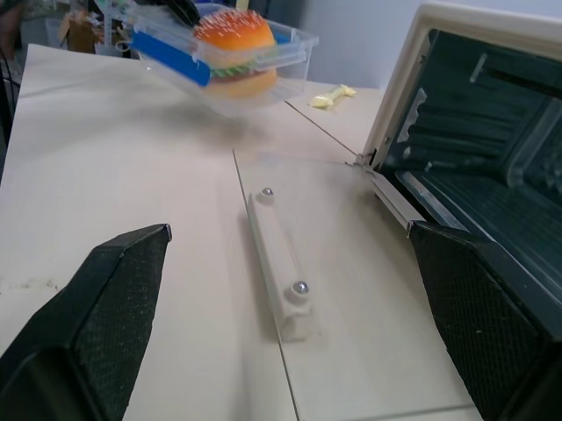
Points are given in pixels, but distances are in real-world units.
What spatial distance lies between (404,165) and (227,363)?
27.3 cm

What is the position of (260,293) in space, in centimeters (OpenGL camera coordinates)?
(-1.0, -5.4, -22.3)

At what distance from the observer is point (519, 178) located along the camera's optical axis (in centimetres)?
39.9

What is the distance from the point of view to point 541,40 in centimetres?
20.1

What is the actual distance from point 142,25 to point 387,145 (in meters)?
0.288

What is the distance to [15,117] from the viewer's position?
0.354m

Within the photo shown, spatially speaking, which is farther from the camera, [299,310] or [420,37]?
[420,37]

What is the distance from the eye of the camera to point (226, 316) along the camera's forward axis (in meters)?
0.204

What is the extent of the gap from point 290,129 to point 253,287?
0.326m

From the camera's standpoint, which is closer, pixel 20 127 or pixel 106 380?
pixel 106 380

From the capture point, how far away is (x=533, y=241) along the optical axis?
0.966ft

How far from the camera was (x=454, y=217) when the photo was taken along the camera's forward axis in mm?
298

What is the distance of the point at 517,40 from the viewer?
21.6 cm

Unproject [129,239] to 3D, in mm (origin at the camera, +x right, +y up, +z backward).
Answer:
(-34, -7, -79)

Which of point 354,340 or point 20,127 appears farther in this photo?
point 20,127

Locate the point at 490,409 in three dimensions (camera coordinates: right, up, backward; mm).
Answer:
(41, -38, -65)

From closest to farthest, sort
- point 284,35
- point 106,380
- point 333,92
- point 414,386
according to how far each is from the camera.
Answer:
point 106,380
point 414,386
point 284,35
point 333,92

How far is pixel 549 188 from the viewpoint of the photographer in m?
0.375

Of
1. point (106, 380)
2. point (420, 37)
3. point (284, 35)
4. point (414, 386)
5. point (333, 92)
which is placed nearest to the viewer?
point (106, 380)

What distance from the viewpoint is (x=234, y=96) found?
37.0cm

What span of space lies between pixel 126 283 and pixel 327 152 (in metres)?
0.409

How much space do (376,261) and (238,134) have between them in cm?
25.4
